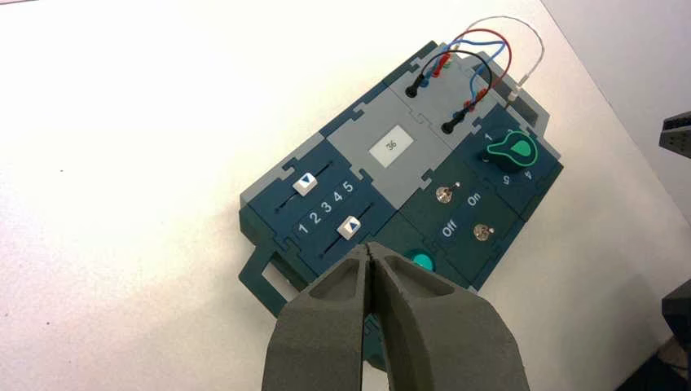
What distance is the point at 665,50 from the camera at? Estimated at 511 mm.
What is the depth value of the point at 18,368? 300 mm or so.
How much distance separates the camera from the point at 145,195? The depth is 357 mm.
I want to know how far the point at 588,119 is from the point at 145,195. ~638 mm
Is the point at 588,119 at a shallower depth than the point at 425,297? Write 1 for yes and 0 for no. 0
